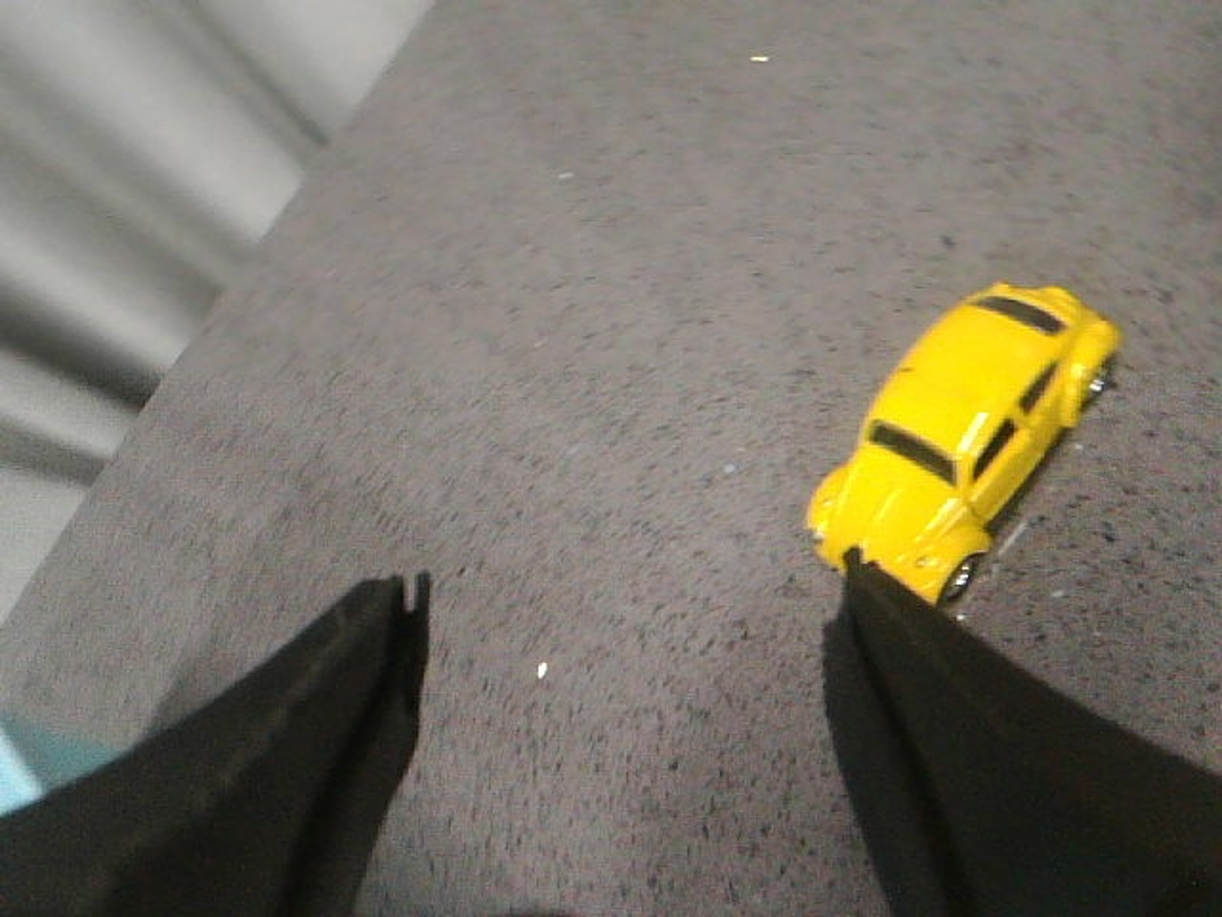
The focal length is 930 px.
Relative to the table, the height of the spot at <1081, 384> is 20 millimeters.
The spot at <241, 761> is 225 millimeters above the table.
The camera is 277 millimeters above the table.
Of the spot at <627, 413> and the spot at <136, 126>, the spot at <627, 413> is lower.
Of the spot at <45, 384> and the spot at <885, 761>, the spot at <885, 761> is higher.
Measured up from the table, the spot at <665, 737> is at 0 millimeters.
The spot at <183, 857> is 230 millimeters above the table.
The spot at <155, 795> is 230 millimeters above the table.
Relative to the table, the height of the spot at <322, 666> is 214 millimeters.
